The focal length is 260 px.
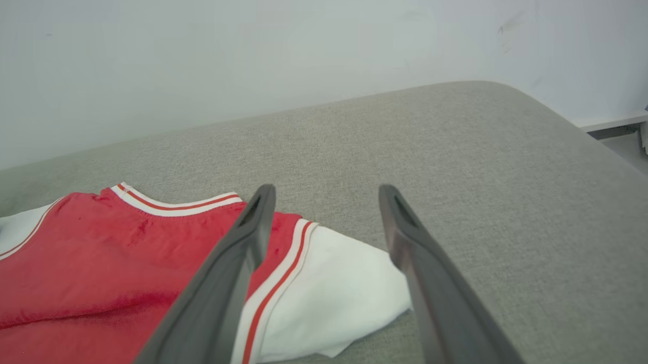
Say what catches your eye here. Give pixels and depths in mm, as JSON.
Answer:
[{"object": "garment", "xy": [90, 276], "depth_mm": 194}, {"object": "pale wall", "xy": [250, 52], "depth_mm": 479}]

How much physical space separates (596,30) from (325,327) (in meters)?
0.811

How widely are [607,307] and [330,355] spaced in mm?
174

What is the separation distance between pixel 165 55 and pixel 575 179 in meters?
0.618

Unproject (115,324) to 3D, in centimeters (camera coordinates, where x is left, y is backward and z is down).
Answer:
(14.3, -17.2, 9.8)

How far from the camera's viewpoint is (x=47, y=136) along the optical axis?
1.785 ft

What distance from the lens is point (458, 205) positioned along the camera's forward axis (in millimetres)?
217

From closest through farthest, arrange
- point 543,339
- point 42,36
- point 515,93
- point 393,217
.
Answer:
point 393,217
point 543,339
point 515,93
point 42,36

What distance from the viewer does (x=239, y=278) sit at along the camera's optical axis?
2.75 inches

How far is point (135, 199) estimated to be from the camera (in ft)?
0.878

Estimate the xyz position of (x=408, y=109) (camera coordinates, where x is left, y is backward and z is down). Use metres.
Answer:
(-0.113, -0.342, -0.096)

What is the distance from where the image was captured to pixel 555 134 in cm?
27.5

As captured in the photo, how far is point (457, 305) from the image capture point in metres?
0.062

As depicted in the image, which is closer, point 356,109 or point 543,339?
point 543,339

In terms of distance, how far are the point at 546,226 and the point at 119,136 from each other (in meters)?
0.738

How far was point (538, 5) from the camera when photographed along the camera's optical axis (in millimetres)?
481

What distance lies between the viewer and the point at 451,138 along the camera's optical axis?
283mm

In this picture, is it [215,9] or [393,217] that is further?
[215,9]
